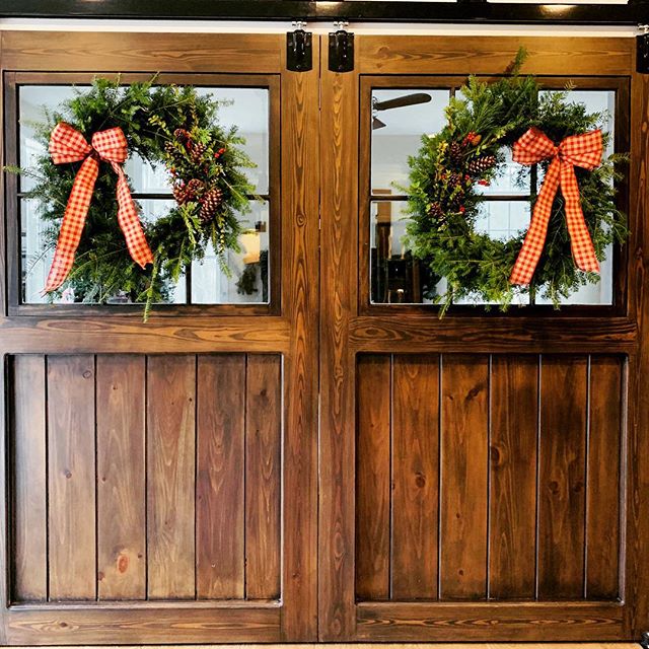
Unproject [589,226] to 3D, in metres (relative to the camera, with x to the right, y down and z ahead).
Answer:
(0.90, -0.33, 2.49)

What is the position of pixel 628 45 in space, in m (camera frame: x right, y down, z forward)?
(1.07, -0.99, 2.59)

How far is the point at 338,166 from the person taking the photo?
8.45 feet

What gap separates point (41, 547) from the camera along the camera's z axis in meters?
2.62

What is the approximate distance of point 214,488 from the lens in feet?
8.67

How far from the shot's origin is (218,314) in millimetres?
2598

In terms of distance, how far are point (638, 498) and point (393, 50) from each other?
5.97 feet

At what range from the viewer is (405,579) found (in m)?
2.67

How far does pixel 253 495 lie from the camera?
2.64m

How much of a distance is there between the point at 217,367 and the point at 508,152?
1.28m

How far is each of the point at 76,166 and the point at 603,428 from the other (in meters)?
2.07

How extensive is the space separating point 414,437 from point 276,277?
760 mm

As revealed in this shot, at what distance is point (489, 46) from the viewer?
2568mm

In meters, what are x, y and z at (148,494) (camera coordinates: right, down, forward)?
(-0.63, 0.61, 2.63)

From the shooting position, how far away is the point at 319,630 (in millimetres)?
2643

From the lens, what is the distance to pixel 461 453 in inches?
105

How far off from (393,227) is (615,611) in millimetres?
1606

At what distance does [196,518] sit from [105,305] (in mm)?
826
